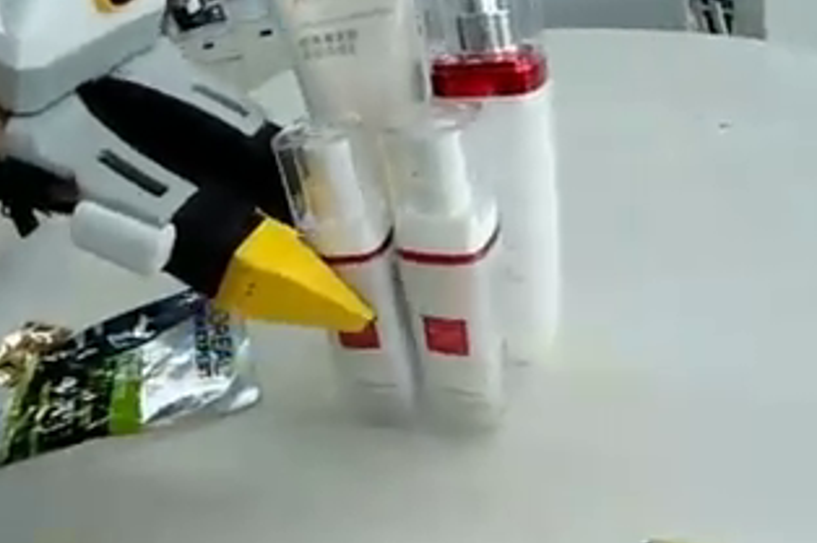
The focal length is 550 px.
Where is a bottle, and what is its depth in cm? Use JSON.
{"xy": [490, 74], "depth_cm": 15.9}
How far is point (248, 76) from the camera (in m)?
2.634
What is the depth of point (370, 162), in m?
0.160
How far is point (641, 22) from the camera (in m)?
0.864
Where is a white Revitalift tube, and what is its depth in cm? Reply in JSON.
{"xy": [446, 214], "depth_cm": 15.5}
